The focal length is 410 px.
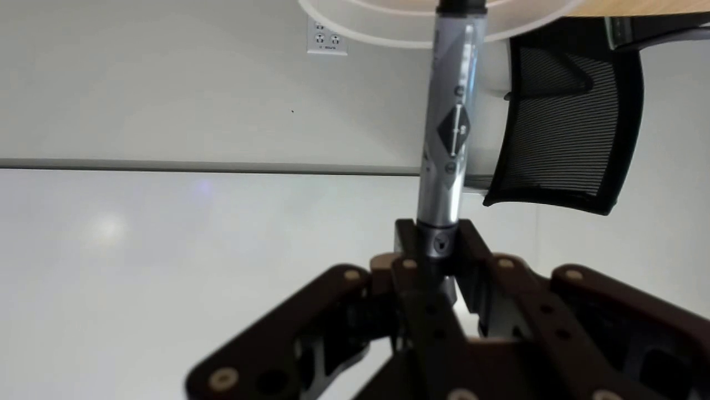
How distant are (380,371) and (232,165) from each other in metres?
1.121

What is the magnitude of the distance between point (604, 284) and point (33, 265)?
137.9cm

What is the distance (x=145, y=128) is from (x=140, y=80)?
0.125 m

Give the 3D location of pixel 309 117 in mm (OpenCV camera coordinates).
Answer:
(-137, -235, 1146)

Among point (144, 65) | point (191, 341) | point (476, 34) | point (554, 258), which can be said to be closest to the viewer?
point (476, 34)

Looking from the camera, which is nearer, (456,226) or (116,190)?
(456,226)

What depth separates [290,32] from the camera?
111.5cm

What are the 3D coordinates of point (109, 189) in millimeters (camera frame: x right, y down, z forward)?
(-678, -32, 1110)

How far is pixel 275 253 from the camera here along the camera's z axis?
1.173 metres

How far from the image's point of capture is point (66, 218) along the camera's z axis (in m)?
1.104

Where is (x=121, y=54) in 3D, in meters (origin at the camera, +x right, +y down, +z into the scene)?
(-0.621, -0.383, 1.067)

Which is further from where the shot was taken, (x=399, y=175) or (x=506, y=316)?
(x=399, y=175)

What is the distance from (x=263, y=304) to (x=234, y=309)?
8.4 centimetres

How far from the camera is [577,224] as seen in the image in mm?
1252

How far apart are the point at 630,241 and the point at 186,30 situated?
56.92 inches

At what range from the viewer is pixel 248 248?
3.813 feet

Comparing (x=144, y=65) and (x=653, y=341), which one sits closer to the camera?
(x=653, y=341)

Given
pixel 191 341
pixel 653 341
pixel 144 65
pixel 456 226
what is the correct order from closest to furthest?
pixel 653 341 → pixel 456 226 → pixel 144 65 → pixel 191 341

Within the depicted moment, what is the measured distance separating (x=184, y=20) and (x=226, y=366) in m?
1.200

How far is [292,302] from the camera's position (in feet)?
0.351

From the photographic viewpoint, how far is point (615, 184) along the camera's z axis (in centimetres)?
75.1

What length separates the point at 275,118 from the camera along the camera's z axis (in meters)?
1.135

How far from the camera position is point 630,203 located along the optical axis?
4.163ft
